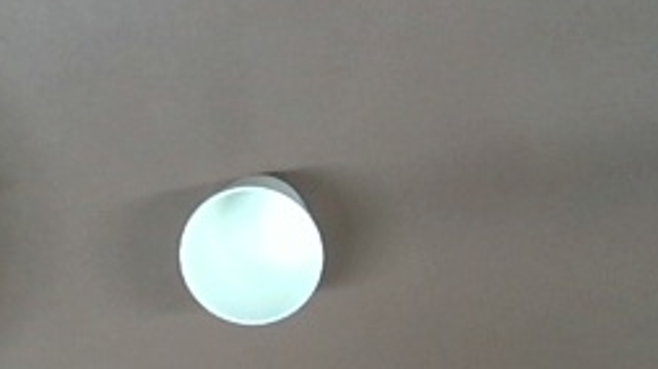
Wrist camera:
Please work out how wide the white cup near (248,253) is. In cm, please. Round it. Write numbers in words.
Eight centimetres.

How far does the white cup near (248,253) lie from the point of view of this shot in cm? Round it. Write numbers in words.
Fifty-five centimetres.

